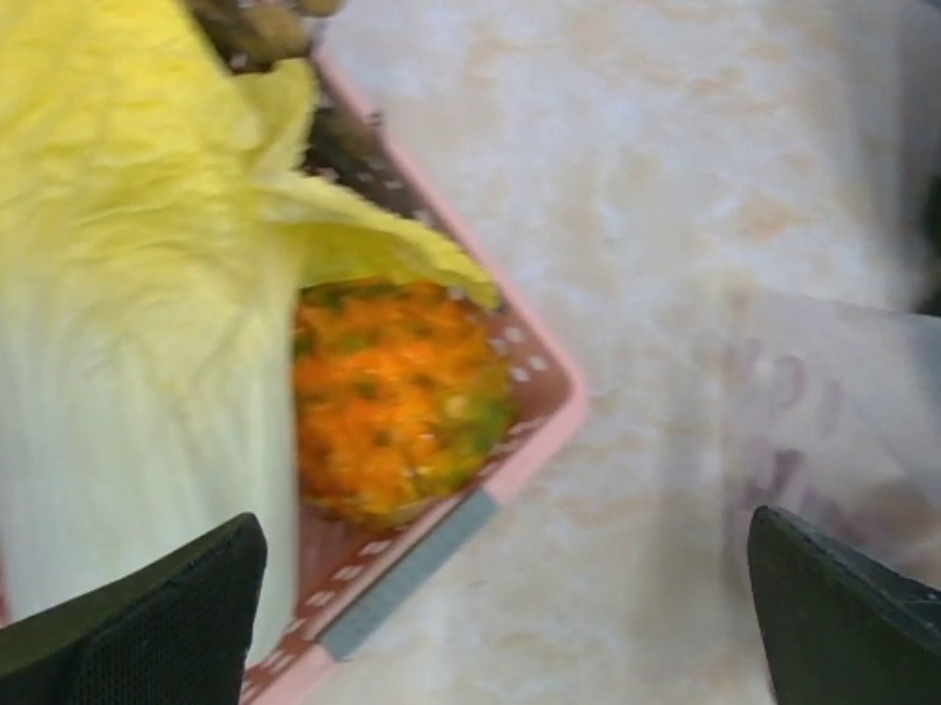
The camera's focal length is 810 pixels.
Operator: How far should the end effector advance along its axis to be level with the pink basket at pixel <331, 624>?
Robot: Around 4.0 cm
Operator: Please say whether the pink basket at pixel <331, 624> lies to the right of the robot's hand.
Robot: No
